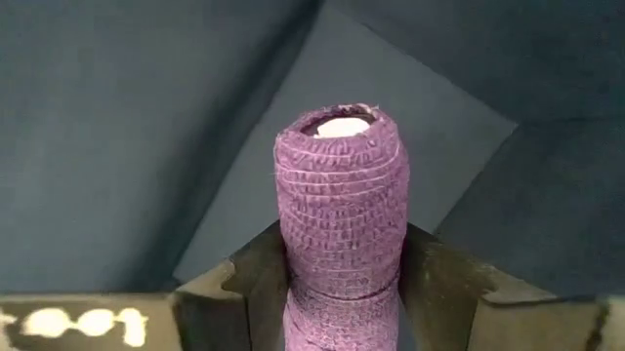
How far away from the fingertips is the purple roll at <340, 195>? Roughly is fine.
4 cm
